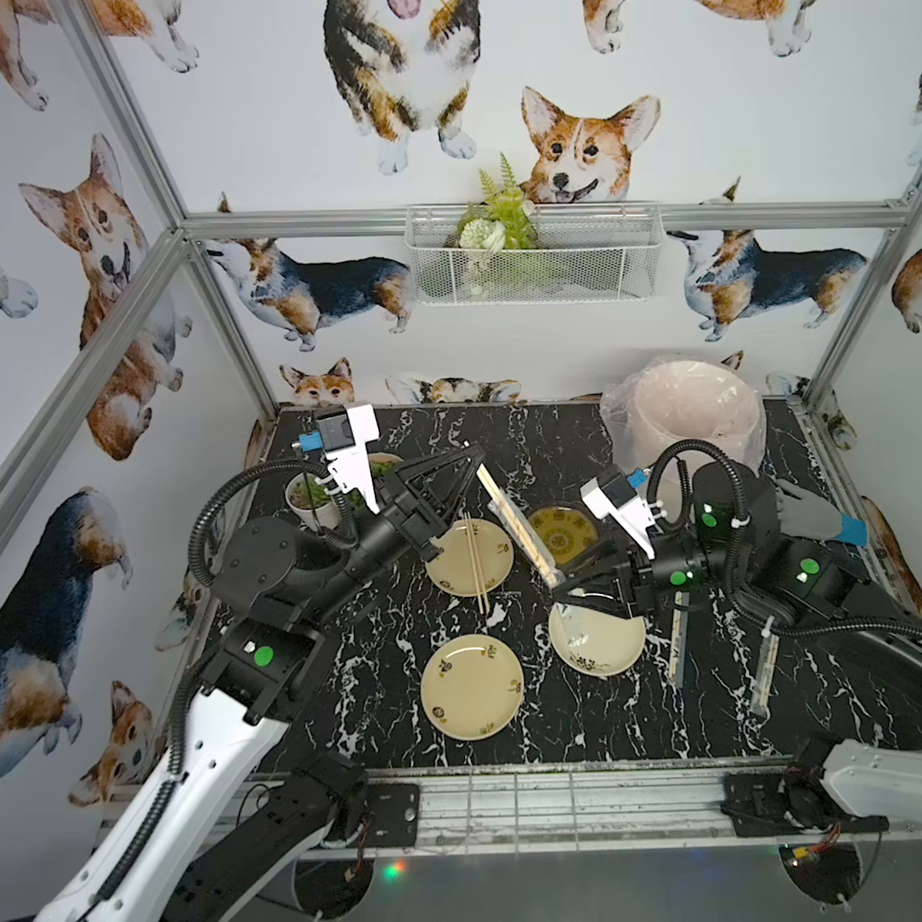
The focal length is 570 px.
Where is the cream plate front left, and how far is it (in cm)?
(470, 681), 85.7 cm
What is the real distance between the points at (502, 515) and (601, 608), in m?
0.141
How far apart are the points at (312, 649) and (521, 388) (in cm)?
88.0
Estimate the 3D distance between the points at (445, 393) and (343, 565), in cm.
82.8
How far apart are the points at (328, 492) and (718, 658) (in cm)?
68.1
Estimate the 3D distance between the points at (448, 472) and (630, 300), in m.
0.475
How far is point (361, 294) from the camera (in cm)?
108.6
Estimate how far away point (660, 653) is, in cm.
89.4
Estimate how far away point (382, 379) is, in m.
1.257
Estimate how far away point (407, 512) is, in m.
0.470
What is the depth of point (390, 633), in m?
0.921
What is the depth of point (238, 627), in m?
0.475
